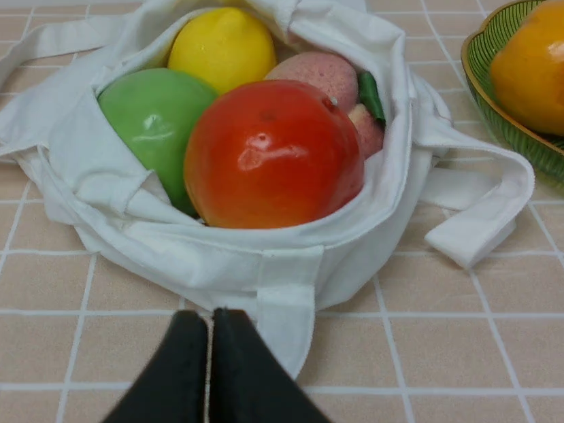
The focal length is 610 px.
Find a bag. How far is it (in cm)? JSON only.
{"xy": [277, 274], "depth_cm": 25.6}
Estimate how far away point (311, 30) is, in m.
0.320
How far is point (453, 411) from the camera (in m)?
0.255
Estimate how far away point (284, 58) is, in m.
0.346
